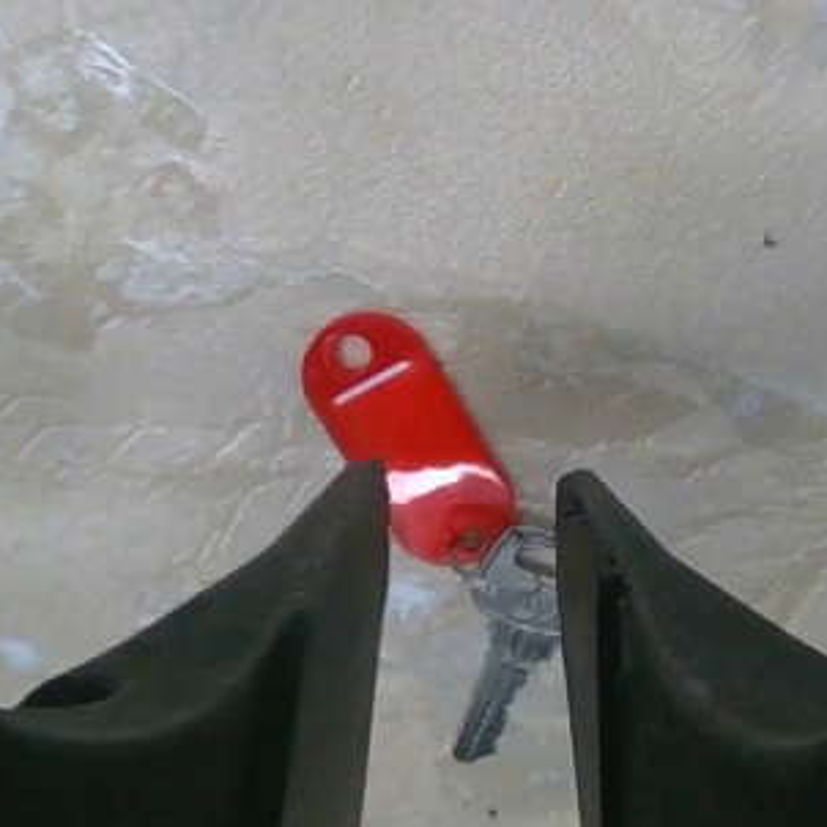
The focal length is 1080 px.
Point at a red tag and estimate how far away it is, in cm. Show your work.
Position in the image: (382, 392)
Edges: (336, 322), (483, 553)
Span in pixels = √((483 − 336)² + (553 − 322)²) = 274 px
True span ≈ 4.7 cm
Distance = focal length × true span / span in pixels = 1080 × 4.7 / 274 = 18.5 cm
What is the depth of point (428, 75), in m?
0.162
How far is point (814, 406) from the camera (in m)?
0.177
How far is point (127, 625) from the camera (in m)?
0.197
